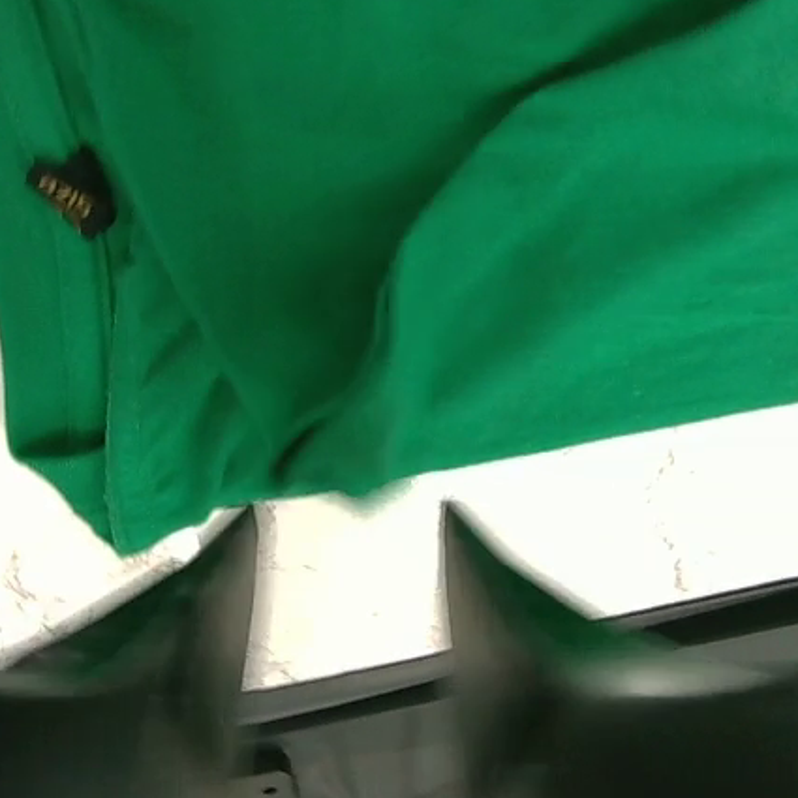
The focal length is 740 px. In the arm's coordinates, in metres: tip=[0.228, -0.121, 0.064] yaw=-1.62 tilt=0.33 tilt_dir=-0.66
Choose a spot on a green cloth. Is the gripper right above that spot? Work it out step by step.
Green cloth: at (449, 216)
Going straight down, the gripper lands at: (310, 388)
Error right in the picture: about 0.034 m
Error up in the picture: about 0.043 m
Picture right, in the arm's axes = (cos(yaw), sin(yaw)) = (cos(-1.62), sin(-1.62)) = (-0.049, -0.999)
Picture up, in the arm's axes = (-sin(yaw), cos(yaw)) = (0.999, -0.049)
Move = error right * picture right + error up * picture up = 0.034 * (-0.049, -0.999) + 0.043 * (0.999, -0.049) = (0.041, -0.036) m
Target = tip + move = (0.228, -0.121) + (0.041, -0.036) = (0.269, -0.157) m
Distance to move = sqrt(0.041^2 + (-0.036)^2) = 0.055 m
Lined up (within 0.02 m)? 0.055 >= 0.02, so no
